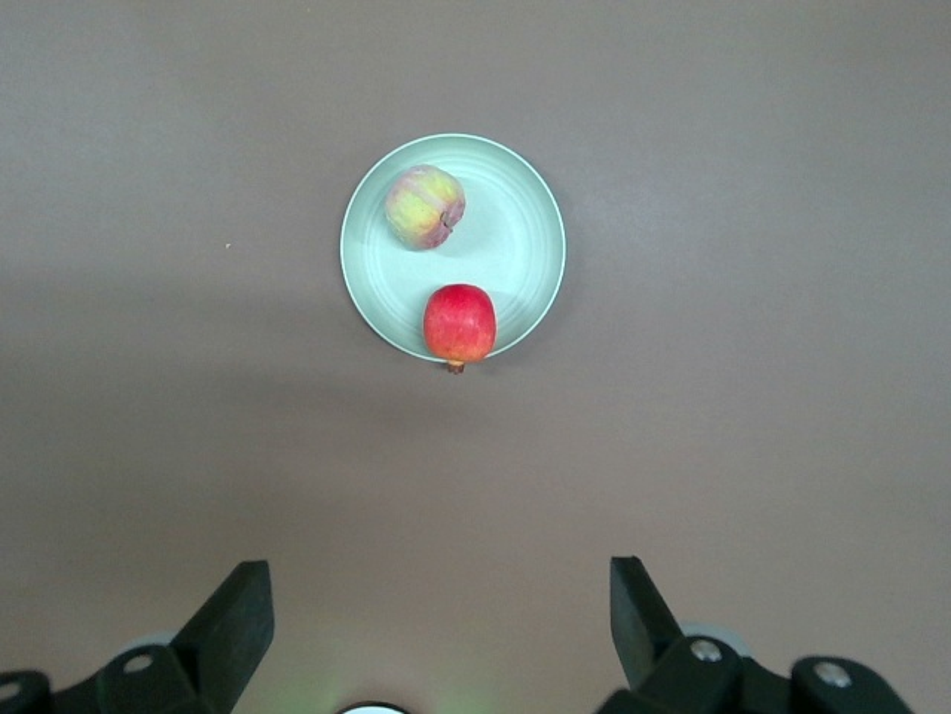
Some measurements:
<question>Report the distance the fruit at pixel (x=427, y=197) lies ahead of the fingertips along the gripper's heading. I need it in cm. Format: JSON</question>
<answer>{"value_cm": 38.1}</answer>
<question>Gripper needs to face the fruit at pixel (x=427, y=197). What's the shift across and up/down? I need it in cm. Format: JSON Use signs: + is right and up.</question>
<answer>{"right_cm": -3.3, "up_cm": 16.4}</answer>
